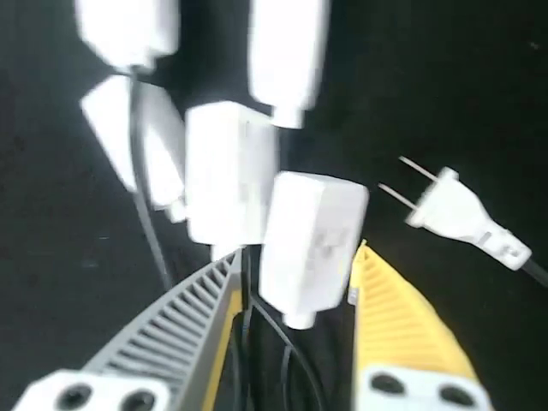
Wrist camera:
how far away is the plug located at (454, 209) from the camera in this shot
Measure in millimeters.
135 millimeters.
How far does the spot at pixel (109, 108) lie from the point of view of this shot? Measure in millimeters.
146 millimeters.
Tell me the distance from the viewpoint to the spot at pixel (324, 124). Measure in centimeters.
15.1 centimeters.
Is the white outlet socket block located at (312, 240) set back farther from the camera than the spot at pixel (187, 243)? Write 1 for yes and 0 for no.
0
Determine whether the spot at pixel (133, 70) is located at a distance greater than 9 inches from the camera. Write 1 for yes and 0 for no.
0
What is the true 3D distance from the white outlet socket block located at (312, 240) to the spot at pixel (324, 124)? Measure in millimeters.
56 millimeters.
